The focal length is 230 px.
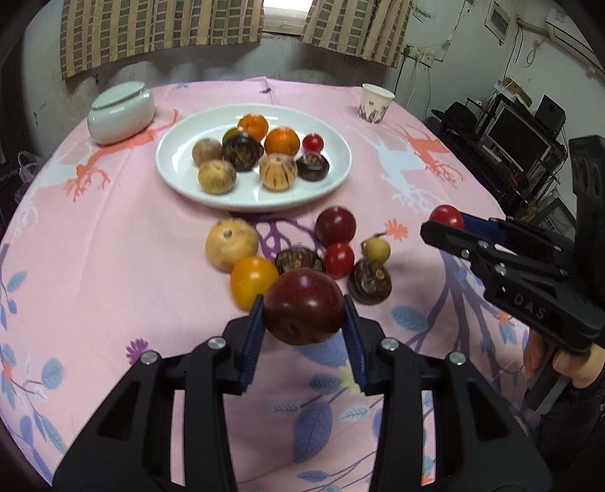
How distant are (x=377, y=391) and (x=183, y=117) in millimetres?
450

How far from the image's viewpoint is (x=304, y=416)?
5.32 inches

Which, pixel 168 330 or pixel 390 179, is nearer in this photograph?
pixel 168 330

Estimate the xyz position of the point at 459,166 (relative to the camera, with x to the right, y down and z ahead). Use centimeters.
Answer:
(34.8, -16.4, 40.9)

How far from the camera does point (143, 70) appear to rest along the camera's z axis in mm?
616

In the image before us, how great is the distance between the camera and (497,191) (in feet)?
2.569

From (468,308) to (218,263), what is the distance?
0.905 ft

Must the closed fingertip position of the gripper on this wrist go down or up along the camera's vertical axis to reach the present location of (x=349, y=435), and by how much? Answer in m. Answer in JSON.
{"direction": "down", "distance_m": 0.113}

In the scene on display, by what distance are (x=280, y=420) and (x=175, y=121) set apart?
0.448 m

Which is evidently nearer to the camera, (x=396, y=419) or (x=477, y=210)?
(x=396, y=419)

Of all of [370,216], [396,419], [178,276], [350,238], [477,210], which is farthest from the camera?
[477,210]

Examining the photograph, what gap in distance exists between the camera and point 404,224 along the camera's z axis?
0.277 m

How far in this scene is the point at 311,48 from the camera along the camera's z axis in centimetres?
77.7

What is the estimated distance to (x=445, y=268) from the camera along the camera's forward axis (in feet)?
0.809

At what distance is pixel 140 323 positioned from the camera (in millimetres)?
149

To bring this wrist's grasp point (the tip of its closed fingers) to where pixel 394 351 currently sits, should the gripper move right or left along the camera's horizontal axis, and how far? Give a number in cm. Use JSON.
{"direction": "right", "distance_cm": 3.2}

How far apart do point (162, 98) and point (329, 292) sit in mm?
550

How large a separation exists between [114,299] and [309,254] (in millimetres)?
184

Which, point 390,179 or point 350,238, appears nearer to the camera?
point 350,238

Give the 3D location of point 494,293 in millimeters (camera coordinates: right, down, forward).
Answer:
(99, 27, 87)

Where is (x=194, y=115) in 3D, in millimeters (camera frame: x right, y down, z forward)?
(-167, -194, 296)

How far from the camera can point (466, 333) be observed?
19.6cm

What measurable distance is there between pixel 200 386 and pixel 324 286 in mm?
68

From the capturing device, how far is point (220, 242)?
0.590 ft

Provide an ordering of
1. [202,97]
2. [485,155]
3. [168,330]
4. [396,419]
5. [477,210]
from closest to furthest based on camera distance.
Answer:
1. [396,419]
2. [168,330]
3. [477,210]
4. [202,97]
5. [485,155]

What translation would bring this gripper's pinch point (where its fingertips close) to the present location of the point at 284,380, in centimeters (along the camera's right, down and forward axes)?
(-1.3, 7.0, 2.0)

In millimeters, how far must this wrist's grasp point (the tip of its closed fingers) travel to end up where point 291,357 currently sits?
65
